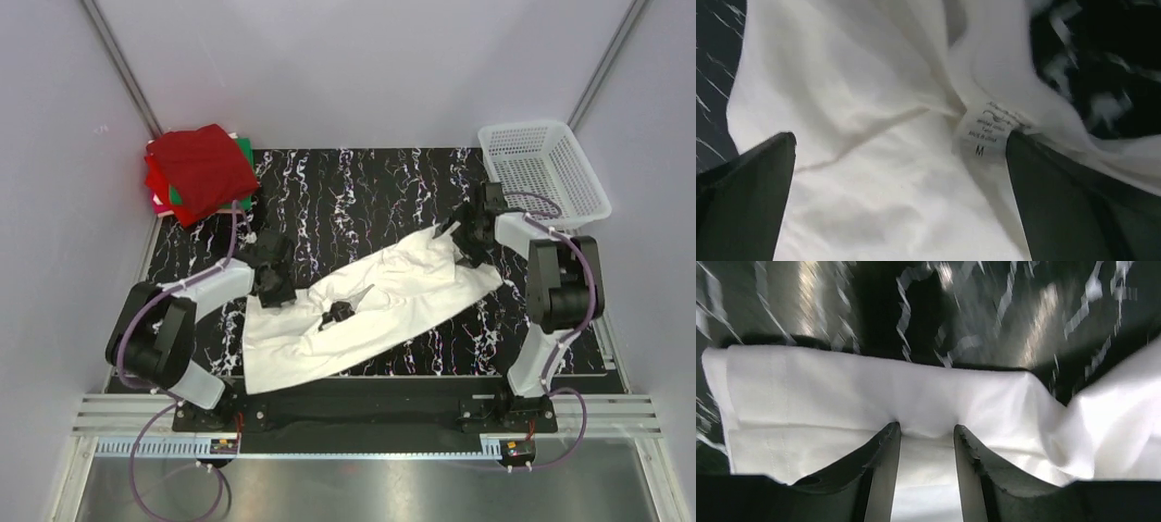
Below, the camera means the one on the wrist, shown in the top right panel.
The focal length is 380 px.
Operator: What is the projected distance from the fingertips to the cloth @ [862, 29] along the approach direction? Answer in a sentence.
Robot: Looking down the gripper's axis, the fingertips are behind the cloth @ [862, 29] by 2.8 cm.
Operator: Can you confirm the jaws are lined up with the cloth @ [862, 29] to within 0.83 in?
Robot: No.
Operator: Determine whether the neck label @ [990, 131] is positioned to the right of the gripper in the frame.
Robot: Yes.
